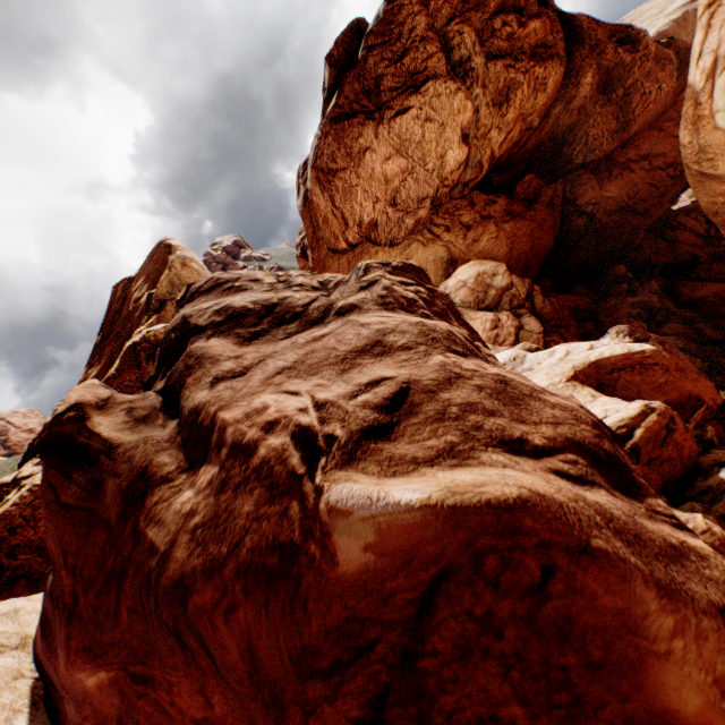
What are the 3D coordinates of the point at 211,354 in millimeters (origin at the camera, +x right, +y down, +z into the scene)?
(-4130, -232, 9898)

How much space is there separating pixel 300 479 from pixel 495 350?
14.9 m

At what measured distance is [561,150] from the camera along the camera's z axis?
2995 cm

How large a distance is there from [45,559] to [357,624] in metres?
18.6

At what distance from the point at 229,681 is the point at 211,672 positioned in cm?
39

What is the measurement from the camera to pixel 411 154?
26.4m

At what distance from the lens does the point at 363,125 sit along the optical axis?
87.6 ft

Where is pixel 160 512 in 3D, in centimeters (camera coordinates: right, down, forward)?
(-402, 298, 720)

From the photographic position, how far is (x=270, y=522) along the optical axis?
561cm

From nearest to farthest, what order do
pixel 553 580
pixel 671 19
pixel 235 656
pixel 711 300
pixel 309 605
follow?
pixel 553 580 < pixel 309 605 < pixel 235 656 < pixel 671 19 < pixel 711 300

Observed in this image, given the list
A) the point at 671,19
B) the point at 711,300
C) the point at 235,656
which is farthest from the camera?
the point at 711,300

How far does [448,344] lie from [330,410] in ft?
12.6

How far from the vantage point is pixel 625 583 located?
4641 mm

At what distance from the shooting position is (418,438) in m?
6.29

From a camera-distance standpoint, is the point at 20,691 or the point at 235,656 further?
the point at 20,691

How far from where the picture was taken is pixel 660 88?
25.9 metres

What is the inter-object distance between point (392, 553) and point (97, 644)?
7698 mm

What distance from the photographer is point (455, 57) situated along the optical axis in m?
24.4

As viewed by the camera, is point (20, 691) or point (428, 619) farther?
point (20, 691)

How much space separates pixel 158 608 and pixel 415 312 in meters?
10.2

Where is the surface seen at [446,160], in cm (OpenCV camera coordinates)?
(603, -1445, 2591)

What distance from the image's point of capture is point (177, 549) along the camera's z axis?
6.40 metres

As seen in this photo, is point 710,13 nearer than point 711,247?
Yes
